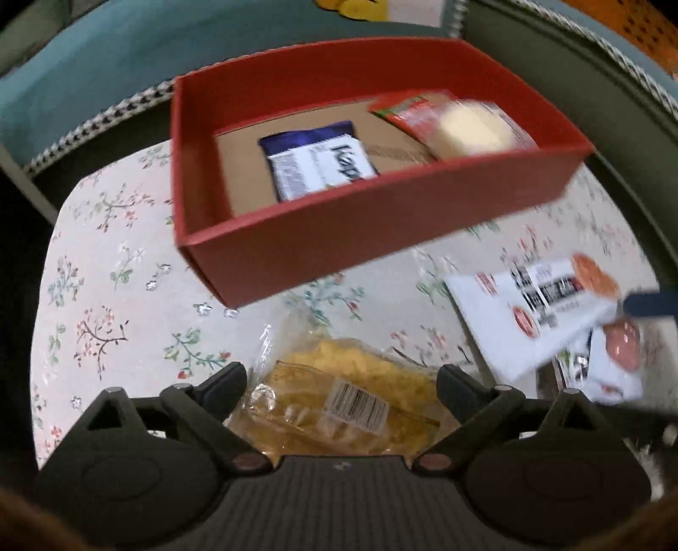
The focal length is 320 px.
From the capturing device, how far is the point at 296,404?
113 mm

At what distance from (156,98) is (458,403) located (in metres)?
0.425

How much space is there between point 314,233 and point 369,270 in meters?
0.058

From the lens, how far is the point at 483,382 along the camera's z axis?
16.7 cm

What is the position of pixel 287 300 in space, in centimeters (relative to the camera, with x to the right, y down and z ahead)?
(-3.2, 0.3, 18.6)

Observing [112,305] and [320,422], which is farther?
[112,305]

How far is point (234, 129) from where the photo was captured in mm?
248

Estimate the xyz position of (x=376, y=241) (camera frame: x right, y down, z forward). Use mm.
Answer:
(19, -30, 177)

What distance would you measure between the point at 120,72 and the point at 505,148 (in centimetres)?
41.2

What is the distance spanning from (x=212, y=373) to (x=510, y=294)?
0.583 feet

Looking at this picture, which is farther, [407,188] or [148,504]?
[407,188]

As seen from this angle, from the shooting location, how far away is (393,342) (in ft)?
0.580

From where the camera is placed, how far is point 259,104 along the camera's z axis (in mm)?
243

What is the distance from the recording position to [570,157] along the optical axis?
166mm

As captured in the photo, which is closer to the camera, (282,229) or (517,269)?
(282,229)

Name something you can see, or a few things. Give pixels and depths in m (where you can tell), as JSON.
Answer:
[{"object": "floral bench", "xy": [106, 296], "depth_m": 0.184}, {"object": "clear crisp bag", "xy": [348, 402]}]

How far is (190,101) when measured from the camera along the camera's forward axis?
19.9 cm

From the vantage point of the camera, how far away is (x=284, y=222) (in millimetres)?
131
